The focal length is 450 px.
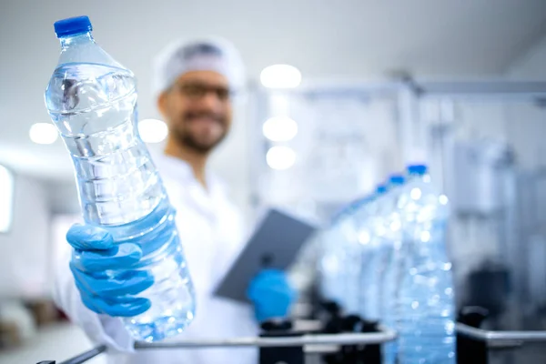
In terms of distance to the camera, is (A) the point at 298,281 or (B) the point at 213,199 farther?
(A) the point at 298,281

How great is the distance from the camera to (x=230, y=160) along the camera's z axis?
7.69 meters

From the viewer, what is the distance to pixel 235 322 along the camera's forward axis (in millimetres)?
1509

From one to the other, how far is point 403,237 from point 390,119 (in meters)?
1.86

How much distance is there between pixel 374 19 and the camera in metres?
1.21

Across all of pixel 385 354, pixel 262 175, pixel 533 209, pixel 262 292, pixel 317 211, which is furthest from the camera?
pixel 317 211

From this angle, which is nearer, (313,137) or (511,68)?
(511,68)

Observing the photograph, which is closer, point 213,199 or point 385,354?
point 385,354

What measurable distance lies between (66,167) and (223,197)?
1100mm

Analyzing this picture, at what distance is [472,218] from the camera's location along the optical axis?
2604 millimetres

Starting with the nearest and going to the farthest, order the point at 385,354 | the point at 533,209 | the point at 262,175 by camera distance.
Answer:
1. the point at 385,354
2. the point at 533,209
3. the point at 262,175

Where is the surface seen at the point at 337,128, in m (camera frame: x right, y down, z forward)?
(0.42, -0.35, 2.91)

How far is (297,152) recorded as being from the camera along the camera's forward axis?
9.39 feet

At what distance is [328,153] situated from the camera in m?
2.88

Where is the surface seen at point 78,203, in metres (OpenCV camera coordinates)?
(-0.34, 0.04, 0.79)

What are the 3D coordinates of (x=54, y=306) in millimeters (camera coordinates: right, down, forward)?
(-418, 237, 853)

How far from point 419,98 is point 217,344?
3.17 feet

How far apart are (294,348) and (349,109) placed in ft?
7.27

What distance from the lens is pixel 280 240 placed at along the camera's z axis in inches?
56.0

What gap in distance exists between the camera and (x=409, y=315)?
3.24 feet

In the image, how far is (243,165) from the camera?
26.5 ft

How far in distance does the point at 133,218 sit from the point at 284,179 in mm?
1911

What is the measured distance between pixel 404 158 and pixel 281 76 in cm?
121
